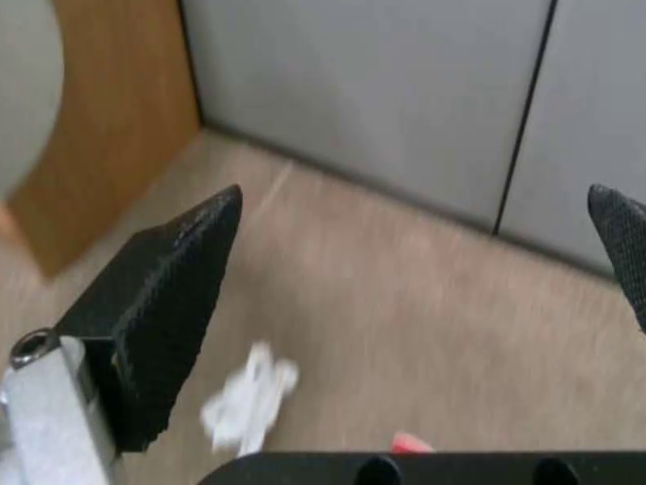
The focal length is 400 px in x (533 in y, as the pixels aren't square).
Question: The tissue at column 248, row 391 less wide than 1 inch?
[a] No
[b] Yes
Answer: [a] No

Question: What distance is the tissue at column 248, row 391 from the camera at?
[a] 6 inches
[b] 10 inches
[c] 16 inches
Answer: [c] 16 inches

